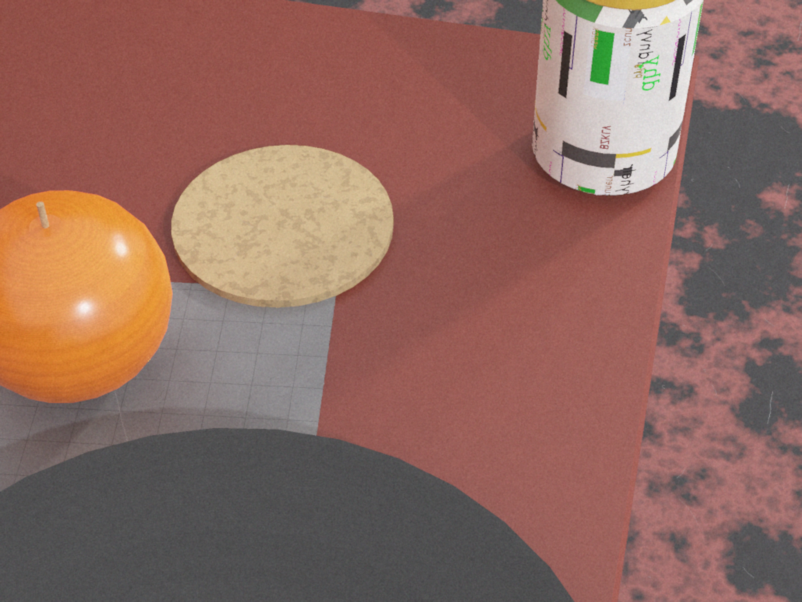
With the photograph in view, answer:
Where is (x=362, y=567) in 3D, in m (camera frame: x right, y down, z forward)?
(-0.013, 0.088, 0.490)

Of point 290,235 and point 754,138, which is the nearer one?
point 290,235

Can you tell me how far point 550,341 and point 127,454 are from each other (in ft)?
0.548

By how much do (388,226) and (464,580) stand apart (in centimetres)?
17.6

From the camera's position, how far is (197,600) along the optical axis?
0.488 m

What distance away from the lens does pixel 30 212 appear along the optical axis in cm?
51.7

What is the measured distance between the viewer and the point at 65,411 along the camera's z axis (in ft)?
1.796

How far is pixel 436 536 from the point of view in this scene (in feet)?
1.603

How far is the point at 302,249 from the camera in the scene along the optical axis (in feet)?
1.959

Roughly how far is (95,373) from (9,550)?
0.067 metres

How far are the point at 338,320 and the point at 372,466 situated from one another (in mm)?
90

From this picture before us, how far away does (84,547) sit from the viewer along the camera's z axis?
0.493 metres

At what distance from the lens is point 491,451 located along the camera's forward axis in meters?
0.535

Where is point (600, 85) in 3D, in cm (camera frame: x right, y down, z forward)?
(7.7, -8.3, 57.5)

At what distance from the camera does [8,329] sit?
503mm

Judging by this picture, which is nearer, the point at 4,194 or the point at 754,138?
the point at 4,194

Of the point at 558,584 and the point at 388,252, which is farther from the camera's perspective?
the point at 388,252
